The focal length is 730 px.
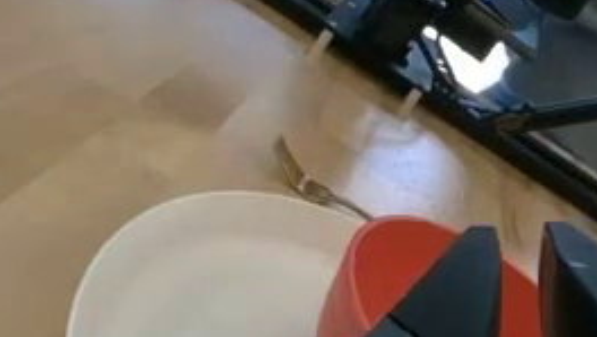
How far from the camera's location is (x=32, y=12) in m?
0.502

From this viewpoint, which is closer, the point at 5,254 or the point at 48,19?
the point at 5,254

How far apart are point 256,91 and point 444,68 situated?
0.297 metres

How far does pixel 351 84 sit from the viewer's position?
0.710 meters

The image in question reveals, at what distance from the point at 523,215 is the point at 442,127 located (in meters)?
0.134

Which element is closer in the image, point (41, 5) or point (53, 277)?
point (53, 277)

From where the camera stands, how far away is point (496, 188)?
691 mm

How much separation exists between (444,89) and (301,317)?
0.446 m

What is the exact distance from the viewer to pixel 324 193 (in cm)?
50.6

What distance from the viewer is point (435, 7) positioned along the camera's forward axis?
0.721 meters

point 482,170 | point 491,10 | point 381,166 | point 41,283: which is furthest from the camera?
point 491,10

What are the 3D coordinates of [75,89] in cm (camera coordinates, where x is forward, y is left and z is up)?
(45.3, 12.6, 4.7)

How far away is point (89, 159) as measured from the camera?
0.407 metres

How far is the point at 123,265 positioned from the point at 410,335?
27.9cm

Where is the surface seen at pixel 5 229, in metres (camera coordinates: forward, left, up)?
(0.339, 0.121, -0.025)

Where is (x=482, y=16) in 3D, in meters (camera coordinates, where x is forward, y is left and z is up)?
(1.007, -0.262, 0.216)

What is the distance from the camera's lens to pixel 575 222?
0.734 meters

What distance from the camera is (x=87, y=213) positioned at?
0.374 meters

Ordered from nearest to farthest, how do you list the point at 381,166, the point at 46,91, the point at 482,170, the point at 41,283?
the point at 41,283, the point at 46,91, the point at 381,166, the point at 482,170

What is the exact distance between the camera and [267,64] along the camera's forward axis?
2.084 feet

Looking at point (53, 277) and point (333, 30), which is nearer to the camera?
point (53, 277)

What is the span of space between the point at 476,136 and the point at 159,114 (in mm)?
399

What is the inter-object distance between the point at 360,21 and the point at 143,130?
366 millimetres
